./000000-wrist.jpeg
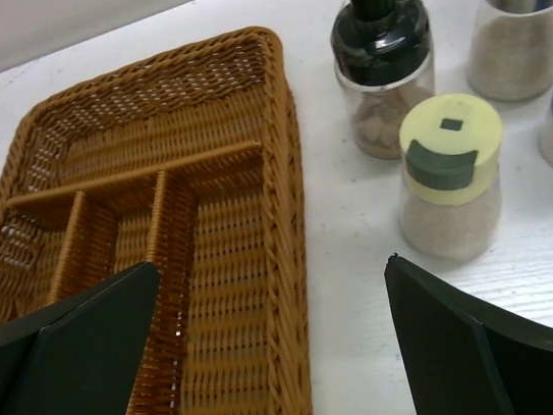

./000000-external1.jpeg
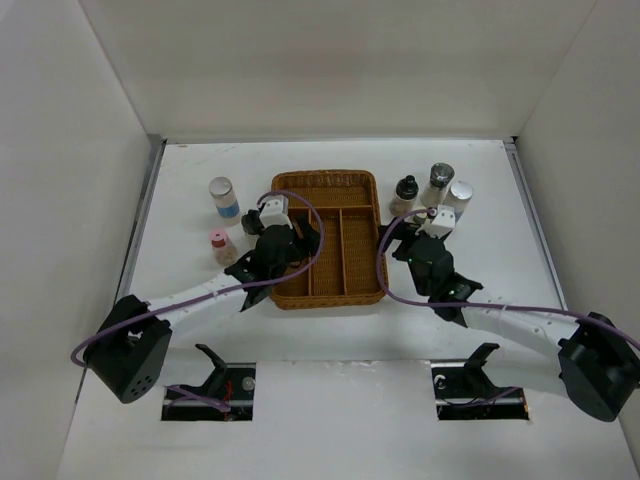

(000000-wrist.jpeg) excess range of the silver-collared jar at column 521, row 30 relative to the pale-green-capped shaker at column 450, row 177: 6.3 centimeters
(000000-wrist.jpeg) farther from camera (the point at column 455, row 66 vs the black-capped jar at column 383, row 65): The point at column 455, row 66
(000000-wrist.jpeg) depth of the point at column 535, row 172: 27.1 centimeters
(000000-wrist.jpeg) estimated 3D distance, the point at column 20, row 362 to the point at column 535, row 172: 30.5 centimeters
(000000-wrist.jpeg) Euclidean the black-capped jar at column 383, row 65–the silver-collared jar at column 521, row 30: 9.8 centimeters
